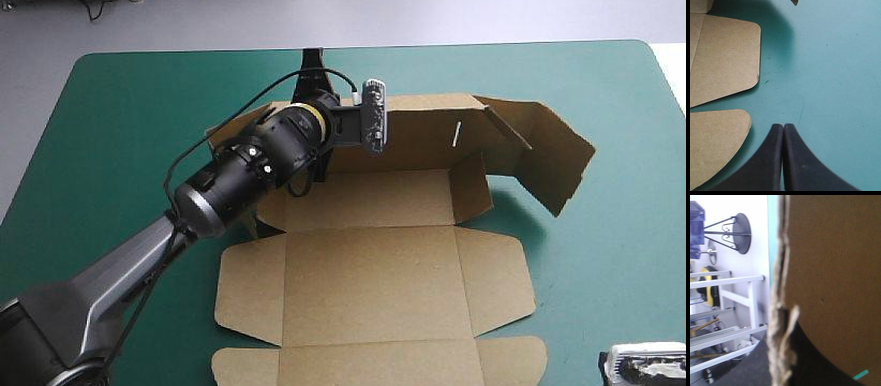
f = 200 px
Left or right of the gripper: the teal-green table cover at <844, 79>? Right
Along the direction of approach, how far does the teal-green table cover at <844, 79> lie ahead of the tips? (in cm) 16.0 cm
